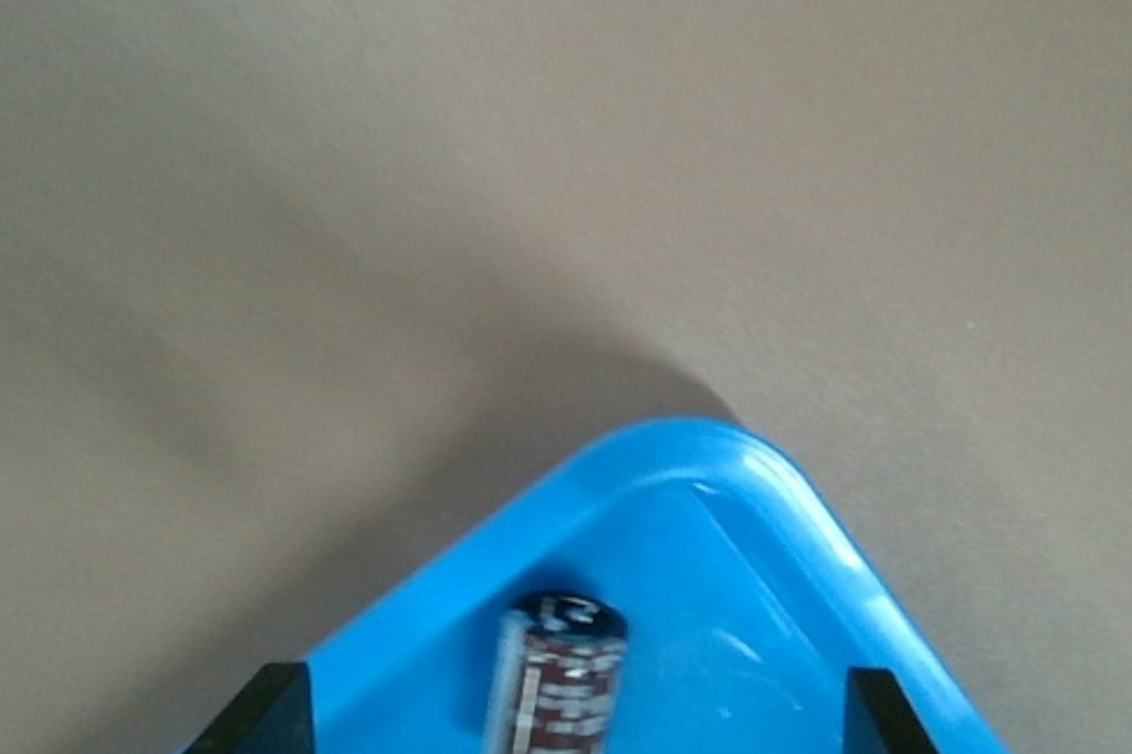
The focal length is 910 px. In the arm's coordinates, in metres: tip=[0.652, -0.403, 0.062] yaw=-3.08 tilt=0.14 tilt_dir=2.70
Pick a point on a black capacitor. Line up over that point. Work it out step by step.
Black capacitor: at (554, 699)
Where the gripper would land: (566, 616)
Offset right in the image ≈ -0.004 m
Offset up in the image ≈ -0.017 m
Image right, in the arm's axes = (cos(yaw), sin(yaw)) = (cos(-3.08), sin(-3.08)) = (-0.998, -0.062)
Image up, in the arm's axes = (-sin(yaw), cos(yaw)) = (0.062, -0.998)
Move = offset right × image right + offset up × image up = -0.004 × (-0.998, -0.062) + (-0.017) × (0.062, -0.998) = (0.003, 0.017) m
New position = tip + move = (0.652, -0.403) + (0.003, 0.017) = (0.655, -0.386) m
Length of the move = √(0.003² + 0.017²) = 0.017 m
Lined up before the move (within 0.02 m)? 0.017 < 0.02, so yes
